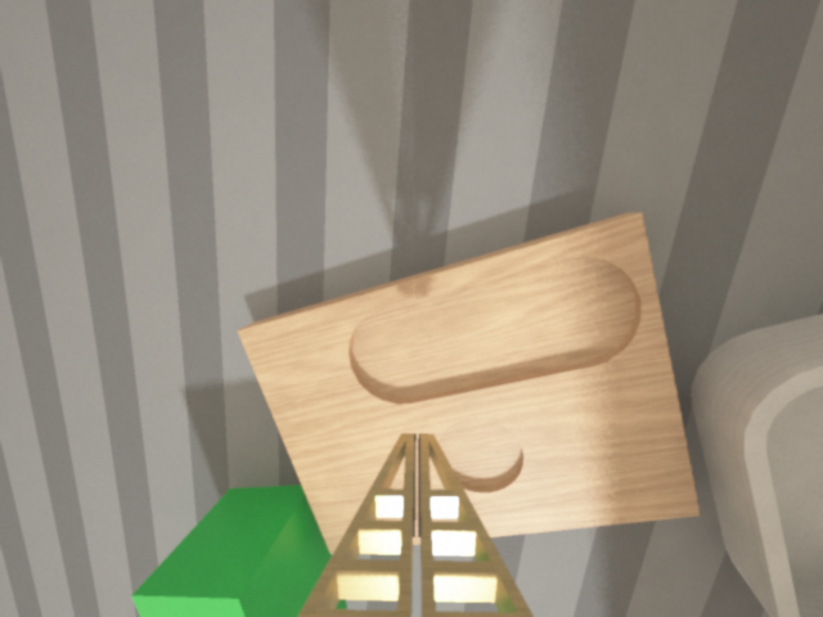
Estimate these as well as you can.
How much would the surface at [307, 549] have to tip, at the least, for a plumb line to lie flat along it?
Around 0 deg.
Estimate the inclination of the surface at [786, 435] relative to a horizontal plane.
Around 0 deg.
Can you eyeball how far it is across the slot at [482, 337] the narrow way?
Around 4 cm.
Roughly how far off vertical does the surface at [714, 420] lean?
Around 0 deg.
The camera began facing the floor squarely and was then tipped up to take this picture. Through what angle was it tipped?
Around 18 deg.
